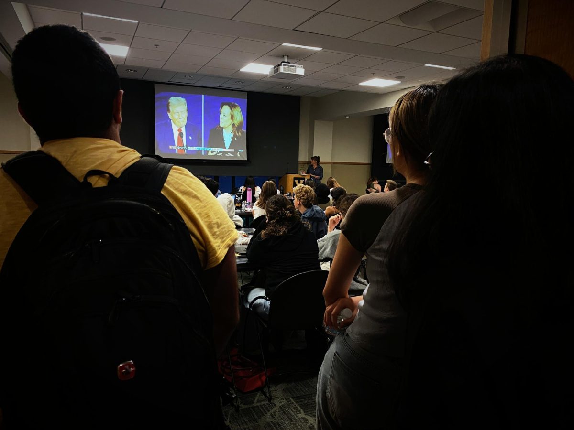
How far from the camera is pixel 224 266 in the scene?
2.91 feet

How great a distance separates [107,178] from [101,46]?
0.27 metres

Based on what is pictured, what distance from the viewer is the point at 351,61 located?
6211mm

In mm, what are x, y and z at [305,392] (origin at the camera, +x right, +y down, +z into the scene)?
(118, 1135, 2432)

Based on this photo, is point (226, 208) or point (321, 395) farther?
point (226, 208)

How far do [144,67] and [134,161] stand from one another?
288 inches

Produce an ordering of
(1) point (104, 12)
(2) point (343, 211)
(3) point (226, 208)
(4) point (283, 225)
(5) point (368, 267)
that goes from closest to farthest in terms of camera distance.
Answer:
(5) point (368, 267)
(4) point (283, 225)
(2) point (343, 211)
(1) point (104, 12)
(3) point (226, 208)

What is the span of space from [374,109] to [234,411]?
7.93 meters

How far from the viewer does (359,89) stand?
8586 millimetres

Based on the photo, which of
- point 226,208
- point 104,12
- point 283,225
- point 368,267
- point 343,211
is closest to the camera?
point 368,267

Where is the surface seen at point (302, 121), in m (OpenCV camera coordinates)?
(0.43, -2.65, 10.80)

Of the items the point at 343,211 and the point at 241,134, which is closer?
the point at 343,211

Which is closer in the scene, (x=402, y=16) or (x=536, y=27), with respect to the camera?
(x=536, y=27)

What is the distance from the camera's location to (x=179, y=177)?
0.82 meters

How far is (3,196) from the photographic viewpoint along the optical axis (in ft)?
2.31

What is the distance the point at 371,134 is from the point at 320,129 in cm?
183

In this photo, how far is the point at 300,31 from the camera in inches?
189

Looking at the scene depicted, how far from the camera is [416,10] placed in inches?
164

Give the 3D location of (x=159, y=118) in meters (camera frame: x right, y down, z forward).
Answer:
(-2.94, -2.22, 8.78)

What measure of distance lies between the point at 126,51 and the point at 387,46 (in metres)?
4.03

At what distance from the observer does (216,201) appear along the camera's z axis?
87 cm

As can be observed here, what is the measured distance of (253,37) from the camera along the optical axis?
16.0 ft

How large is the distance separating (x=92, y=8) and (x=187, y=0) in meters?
1.02
